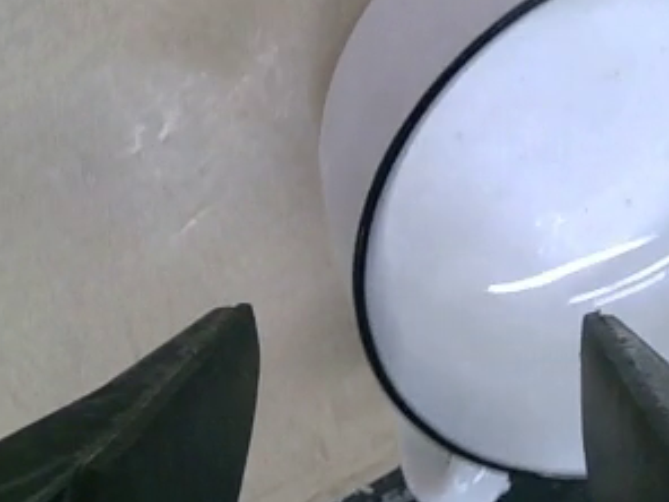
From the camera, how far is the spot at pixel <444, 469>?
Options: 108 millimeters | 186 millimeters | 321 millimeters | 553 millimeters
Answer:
186 millimeters
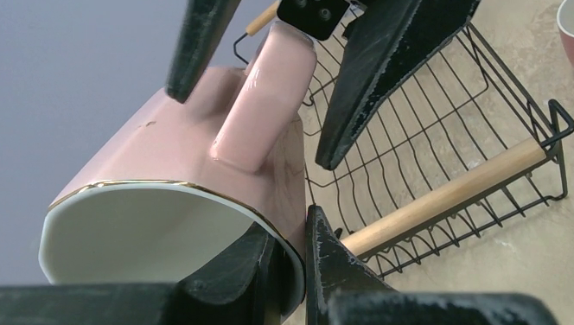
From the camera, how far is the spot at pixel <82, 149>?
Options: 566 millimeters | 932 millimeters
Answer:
566 millimeters
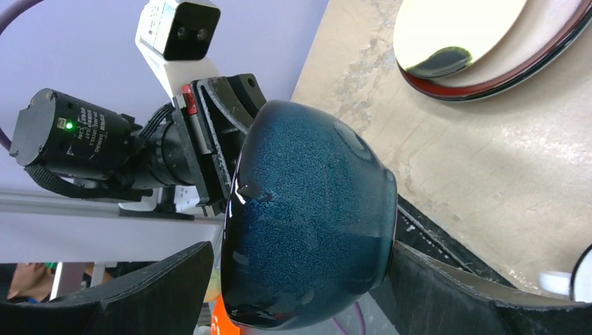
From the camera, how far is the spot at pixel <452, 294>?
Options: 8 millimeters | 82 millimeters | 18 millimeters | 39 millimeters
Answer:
82 millimeters
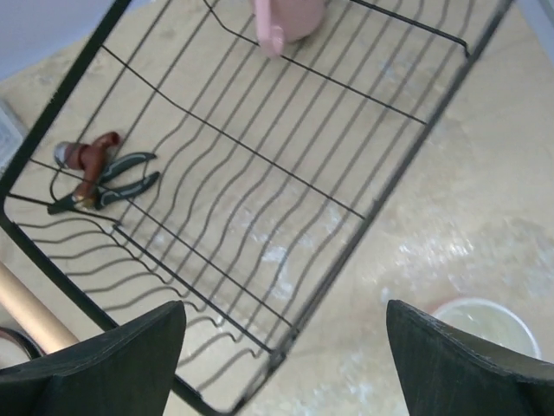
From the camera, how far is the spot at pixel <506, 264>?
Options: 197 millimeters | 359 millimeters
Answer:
359 millimeters
